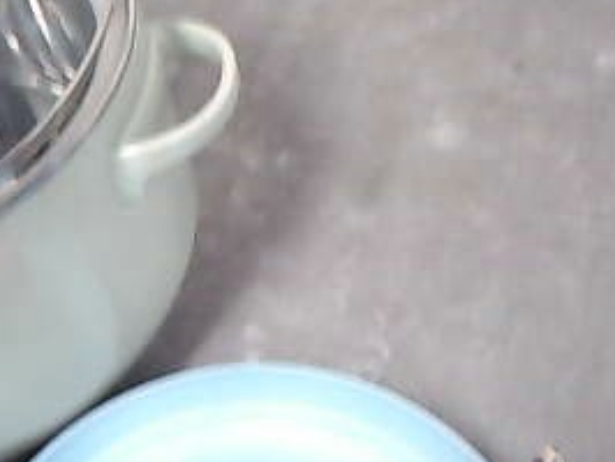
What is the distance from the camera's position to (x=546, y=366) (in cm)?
42.4

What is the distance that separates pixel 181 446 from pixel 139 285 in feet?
0.22

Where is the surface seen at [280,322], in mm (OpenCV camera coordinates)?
(-11, 39, 450)

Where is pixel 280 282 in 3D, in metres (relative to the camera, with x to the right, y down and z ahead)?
(-0.012, 0.023, 0.464)

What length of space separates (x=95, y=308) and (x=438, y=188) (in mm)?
186

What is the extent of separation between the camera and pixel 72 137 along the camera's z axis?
13.35 inches

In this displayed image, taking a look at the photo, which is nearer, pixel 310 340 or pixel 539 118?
pixel 310 340

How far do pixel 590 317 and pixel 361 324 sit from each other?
0.09m

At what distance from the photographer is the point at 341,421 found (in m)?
0.40

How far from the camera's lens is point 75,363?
14.90 inches

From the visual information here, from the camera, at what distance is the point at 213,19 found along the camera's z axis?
590 mm

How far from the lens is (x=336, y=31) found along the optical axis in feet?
1.88

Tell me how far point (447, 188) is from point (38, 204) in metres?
0.22

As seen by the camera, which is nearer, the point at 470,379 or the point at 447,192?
the point at 470,379

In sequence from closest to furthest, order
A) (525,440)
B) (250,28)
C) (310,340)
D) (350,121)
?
(525,440) < (310,340) < (350,121) < (250,28)

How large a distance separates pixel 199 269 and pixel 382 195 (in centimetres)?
9.2

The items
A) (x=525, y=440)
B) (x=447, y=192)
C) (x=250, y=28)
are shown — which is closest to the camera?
(x=525, y=440)

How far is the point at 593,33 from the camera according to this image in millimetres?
549

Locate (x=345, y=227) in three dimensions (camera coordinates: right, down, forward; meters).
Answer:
(0.017, -0.001, 0.482)

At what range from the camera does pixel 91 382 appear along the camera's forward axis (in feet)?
1.28

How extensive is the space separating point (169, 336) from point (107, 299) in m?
0.07

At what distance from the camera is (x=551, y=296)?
44.5cm

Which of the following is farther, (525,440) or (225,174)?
(225,174)
